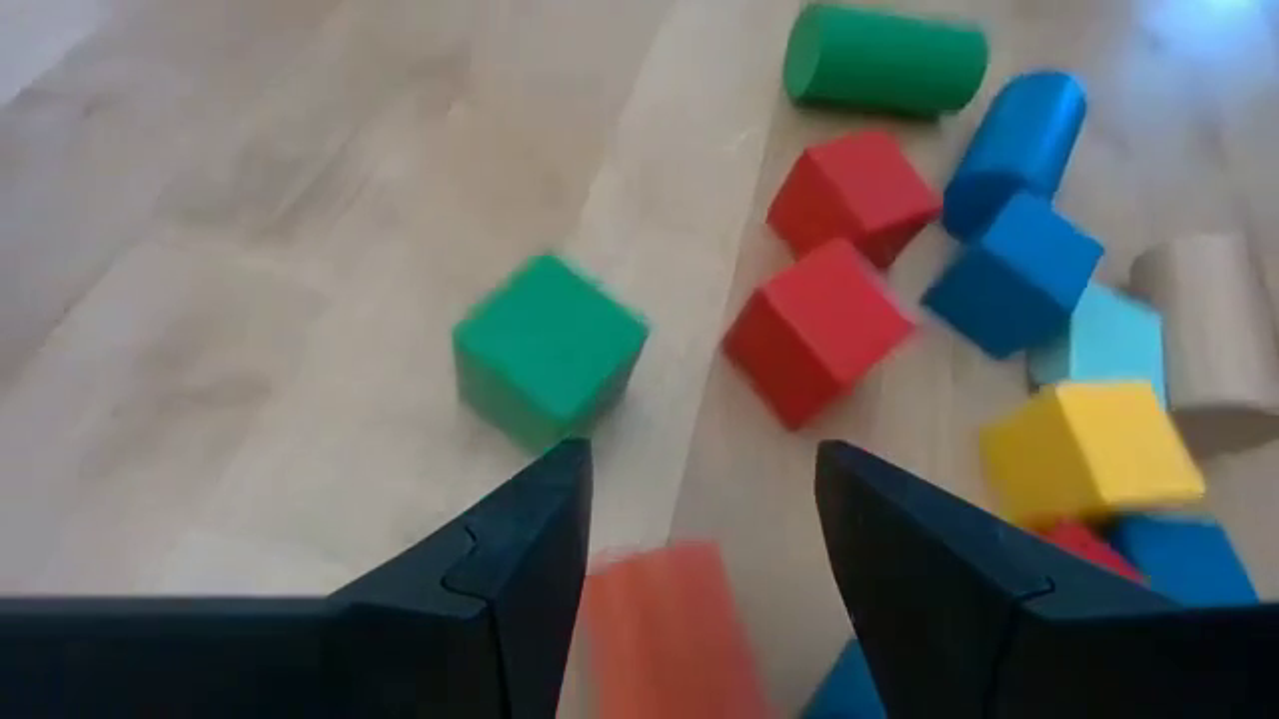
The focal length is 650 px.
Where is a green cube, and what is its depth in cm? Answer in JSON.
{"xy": [548, 344], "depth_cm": 12.9}
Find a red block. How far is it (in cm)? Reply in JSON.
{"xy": [670, 624], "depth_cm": 11.2}
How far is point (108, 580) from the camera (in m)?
0.12
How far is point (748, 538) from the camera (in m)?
0.15
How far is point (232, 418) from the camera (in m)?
0.14
